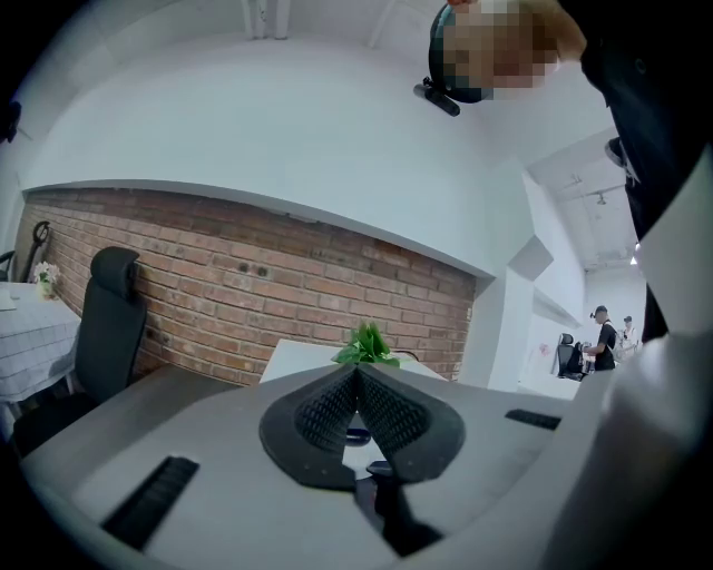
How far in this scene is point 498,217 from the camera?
0.730 metres

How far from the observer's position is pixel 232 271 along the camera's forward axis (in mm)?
509

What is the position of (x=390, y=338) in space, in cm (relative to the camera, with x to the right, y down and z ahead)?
(14.3, 23.4, 67.2)

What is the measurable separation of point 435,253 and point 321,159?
55.2 centimetres

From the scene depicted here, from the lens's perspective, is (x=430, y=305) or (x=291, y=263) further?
(x=430, y=305)

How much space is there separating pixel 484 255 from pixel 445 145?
0.621m

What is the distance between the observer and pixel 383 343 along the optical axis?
0.341 m

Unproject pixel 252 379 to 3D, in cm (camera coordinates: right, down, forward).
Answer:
(-37.4, 34.8, 50.1)

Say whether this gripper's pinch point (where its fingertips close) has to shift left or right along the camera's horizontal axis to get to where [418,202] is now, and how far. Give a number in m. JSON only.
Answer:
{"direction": "right", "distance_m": 0.233}

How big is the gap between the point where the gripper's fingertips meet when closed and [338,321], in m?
0.515

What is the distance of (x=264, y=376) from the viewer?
0.780 ft

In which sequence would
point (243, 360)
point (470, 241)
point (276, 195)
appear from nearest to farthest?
point (276, 195)
point (243, 360)
point (470, 241)

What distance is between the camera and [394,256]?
0.695 metres

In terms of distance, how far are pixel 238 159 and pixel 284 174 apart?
174 mm

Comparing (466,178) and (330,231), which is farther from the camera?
(466,178)

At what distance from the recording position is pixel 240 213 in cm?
51.8

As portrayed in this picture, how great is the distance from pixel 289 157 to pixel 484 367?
1.221 m

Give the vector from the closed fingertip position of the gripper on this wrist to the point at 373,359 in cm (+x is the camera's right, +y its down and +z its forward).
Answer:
(2.8, 10.3, 21.5)

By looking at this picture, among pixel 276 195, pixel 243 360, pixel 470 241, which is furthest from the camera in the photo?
pixel 470 241

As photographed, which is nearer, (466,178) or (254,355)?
(254,355)

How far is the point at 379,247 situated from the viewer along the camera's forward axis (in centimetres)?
67.5

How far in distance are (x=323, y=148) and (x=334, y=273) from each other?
45.7 cm

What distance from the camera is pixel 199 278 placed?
0.471m

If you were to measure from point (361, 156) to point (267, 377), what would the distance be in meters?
0.712

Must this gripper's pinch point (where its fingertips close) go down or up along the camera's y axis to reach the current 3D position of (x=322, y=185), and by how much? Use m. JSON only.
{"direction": "up", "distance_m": 0.366}

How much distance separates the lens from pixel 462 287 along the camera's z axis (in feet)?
2.671

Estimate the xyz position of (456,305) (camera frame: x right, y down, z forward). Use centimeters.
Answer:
(51.9, 11.8, 79.3)
